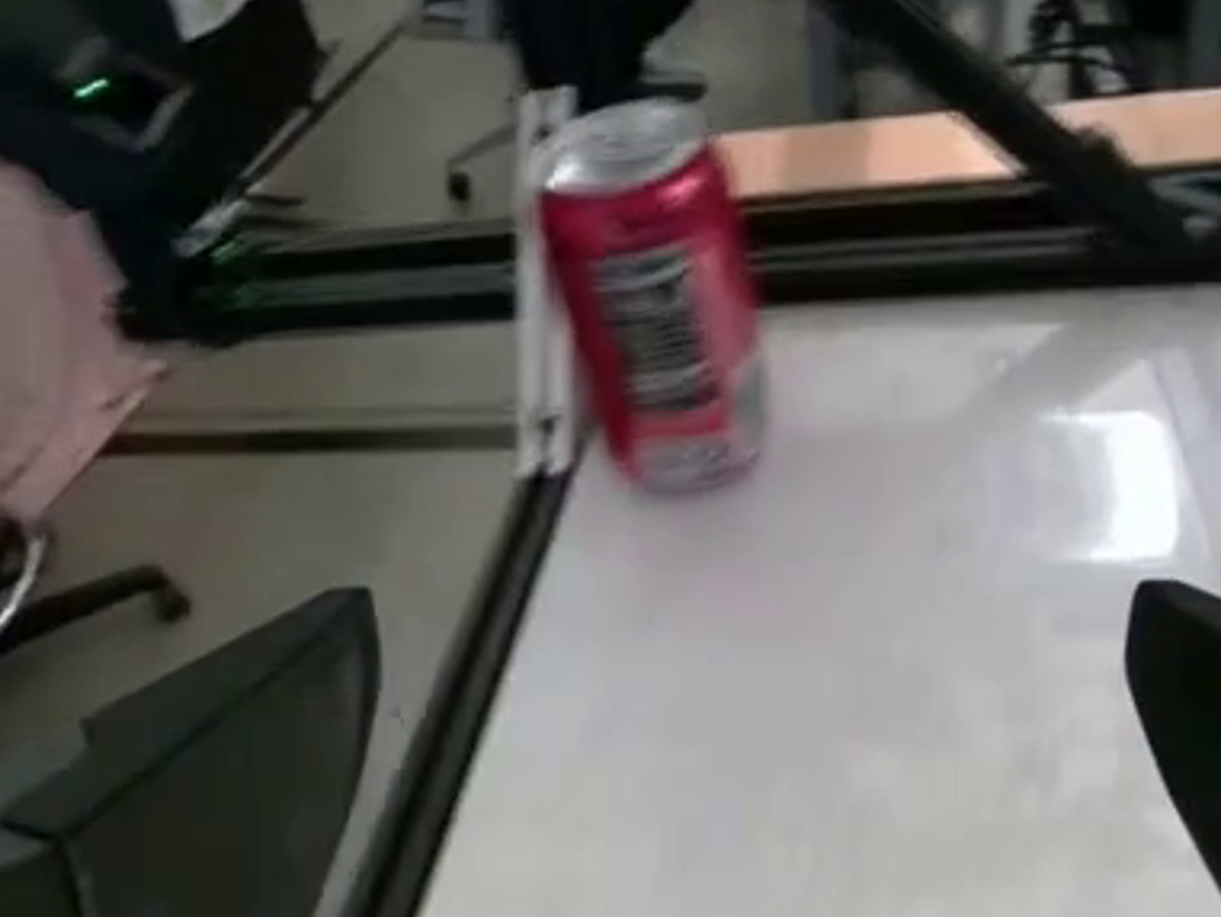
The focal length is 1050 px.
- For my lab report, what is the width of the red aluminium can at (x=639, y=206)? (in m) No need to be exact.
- Close to 0.06 meters.
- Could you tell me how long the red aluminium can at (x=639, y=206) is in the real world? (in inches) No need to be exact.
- About 5 inches, I think.
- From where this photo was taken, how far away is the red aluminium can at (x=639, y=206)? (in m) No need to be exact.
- Somewhere near 0.31 meters.
